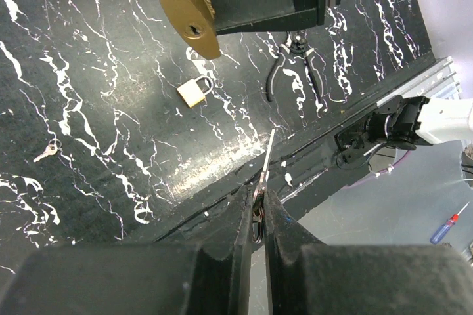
[request] Hit the key seen at [53, 147] from its right side, as seen in the image: would it move toward the picture's middle?
[reply] no
[request] If the key seen at [53, 147] is tapped gently on its left side as the camera sees it, so it shifts a bit, are the padlock seen at [192, 94] and the key seen at [53, 147] closer together or further apart afterwards?
[reply] closer together
